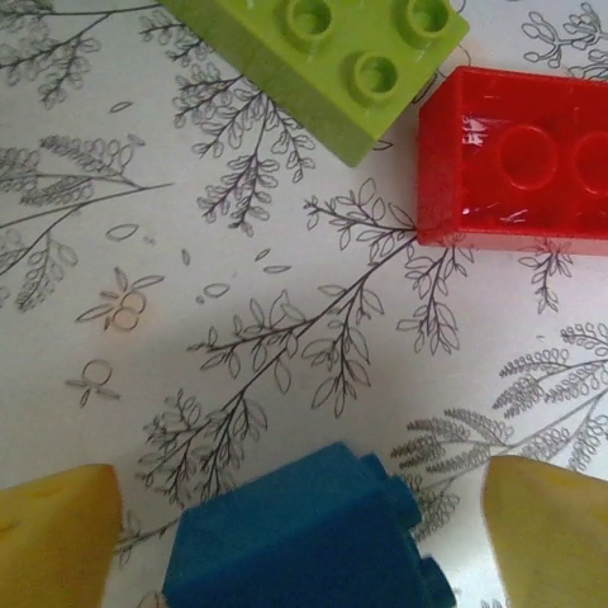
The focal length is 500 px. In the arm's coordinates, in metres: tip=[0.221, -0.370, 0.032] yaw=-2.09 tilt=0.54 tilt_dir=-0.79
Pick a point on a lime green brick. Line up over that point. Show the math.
Lime green brick: at (319, 65)
Where the gripper would land: (301, 485)
Error right in the image ~ 0.004 m
Error up in the image ~ 0.080 m
Image right, in the arm's axes = (cos(yaw), sin(yaw)) = (cos(-2.09), sin(-2.09)) = (-0.496, -0.868)
Image up, in the arm's axes = (-sin(yaw), cos(yaw)) = (0.868, -0.496)
Move = error right * image right + error up * image up = 0.004 * (-0.496, -0.868) + 0.080 * (0.868, -0.496) = (0.067, -0.043) m
Target = tip + move = (0.221, -0.370) + (0.067, -0.043) = (0.288, -0.413) m
Length of the move = sqrt(0.067**2 + (-0.043)**2) = 0.080 m
Lined up before the move (within 0.02 m)? 0.080 >= 0.02, so no
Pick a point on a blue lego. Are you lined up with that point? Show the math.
Blue lego: at (288, 546)
Where the gripper would land: (301, 485)
Error right in the image ~ -0.005 m
Error up in the image ~ -0.004 m
Image right, in the arm's axes = (cos(yaw), sin(yaw)) = (cos(-2.09), sin(-2.09)) = (-0.496, -0.868)
Image up, in the arm's axes = (-sin(yaw), cos(yaw)) = (0.868, -0.496)
Move = error right * image right + error up * image up = -0.005 * (-0.496, -0.868) + (-0.004) * (0.868, -0.496) = (-0.001, 0.006) m
Target = tip + move = (0.221, -0.370) + (-0.001, 0.006) = (0.220, -0.364) m
Length of the move = sqrt((-0.001)**2 + 0.006**2) = 0.006 m
Lined up (within 0.02 m)? 0.006 < 0.02, so yes
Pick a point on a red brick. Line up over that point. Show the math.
Red brick: at (560, 157)
Where the gripper would land: (301, 485)
Error right in the image ~ 0.052 m
Error up in the image ~ 0.063 m
Image right, in the arm's axes = (cos(yaw), sin(yaw)) = (cos(-2.09), sin(-2.09)) = (-0.496, -0.868)
Image up, in the arm's axes = (-sin(yaw), cos(yaw)) = (0.868, -0.496)
Move = error right * image right + error up * image up = 0.052 * (-0.496, -0.868) + 0.063 * (0.868, -0.496) = (0.029, -0.076) m
Target = tip + move = (0.221, -0.370) + (0.029, -0.076) = (0.250, -0.446) m
Length of the move = sqrt(0.029**2 + (-0.076)**2) = 0.081 m
Lined up before the move (within 0.02 m)? 0.081 >= 0.02, so no
